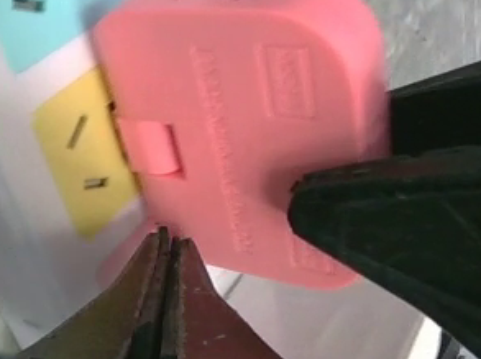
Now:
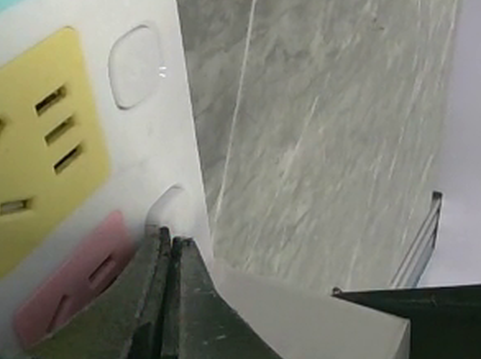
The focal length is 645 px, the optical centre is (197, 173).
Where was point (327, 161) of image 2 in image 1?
hidden
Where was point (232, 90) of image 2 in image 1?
hidden
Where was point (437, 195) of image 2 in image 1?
out of view
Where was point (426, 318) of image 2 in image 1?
moved
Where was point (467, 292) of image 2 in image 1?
moved
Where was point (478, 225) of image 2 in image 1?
out of view
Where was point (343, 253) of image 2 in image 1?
hidden
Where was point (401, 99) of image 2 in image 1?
hidden
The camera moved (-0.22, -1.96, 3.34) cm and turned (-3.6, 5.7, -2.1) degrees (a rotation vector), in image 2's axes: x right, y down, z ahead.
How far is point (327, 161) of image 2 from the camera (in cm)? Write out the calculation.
Same point in image 1: hidden, so can't triangulate
Depth by eye ≈ 34.5 cm
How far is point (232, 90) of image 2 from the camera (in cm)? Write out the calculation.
Same point in image 1: hidden, so can't triangulate
Depth by eye ≈ 23.4 cm
